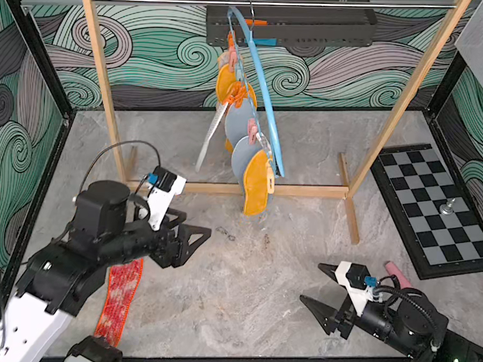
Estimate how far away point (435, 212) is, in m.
0.958
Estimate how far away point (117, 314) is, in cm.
83.1
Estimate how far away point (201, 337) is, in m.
0.810
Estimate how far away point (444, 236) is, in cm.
91.1
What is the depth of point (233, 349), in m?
0.793
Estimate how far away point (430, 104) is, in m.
1.257
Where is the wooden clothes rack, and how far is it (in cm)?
(347, 188), 99.1 cm
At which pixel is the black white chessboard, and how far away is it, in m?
(438, 229), 0.925 m
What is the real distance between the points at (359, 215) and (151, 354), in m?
0.585
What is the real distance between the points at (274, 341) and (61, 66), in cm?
94.7
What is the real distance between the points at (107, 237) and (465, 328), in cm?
77.1
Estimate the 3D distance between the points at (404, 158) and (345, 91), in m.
0.289
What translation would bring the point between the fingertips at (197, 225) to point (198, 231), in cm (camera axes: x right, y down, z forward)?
0.6, -0.1, -5.5
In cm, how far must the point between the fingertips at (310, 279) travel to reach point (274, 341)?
17.2
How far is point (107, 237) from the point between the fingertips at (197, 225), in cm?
18.0
